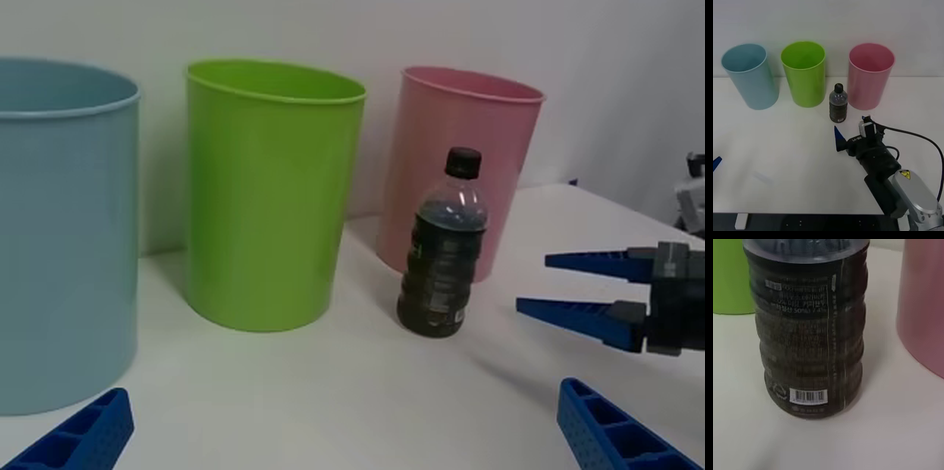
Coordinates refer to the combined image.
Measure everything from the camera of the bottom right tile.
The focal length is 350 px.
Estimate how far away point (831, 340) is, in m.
0.19
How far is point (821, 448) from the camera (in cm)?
21.4
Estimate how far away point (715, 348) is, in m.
0.29
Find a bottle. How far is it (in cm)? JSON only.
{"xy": [806, 262], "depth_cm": 16.0}
